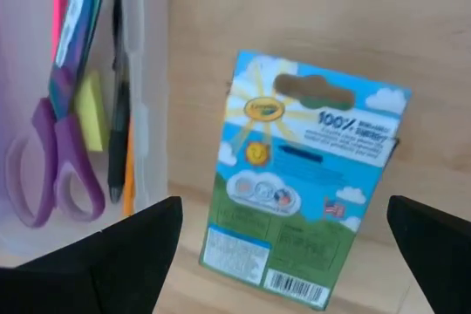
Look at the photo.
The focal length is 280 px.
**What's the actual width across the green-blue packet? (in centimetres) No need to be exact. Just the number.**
7

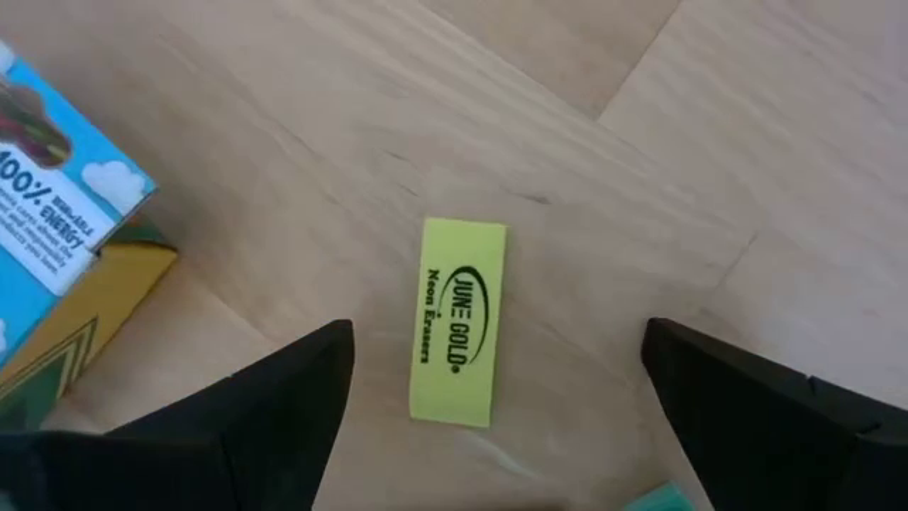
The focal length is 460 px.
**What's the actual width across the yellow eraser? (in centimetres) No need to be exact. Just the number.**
2

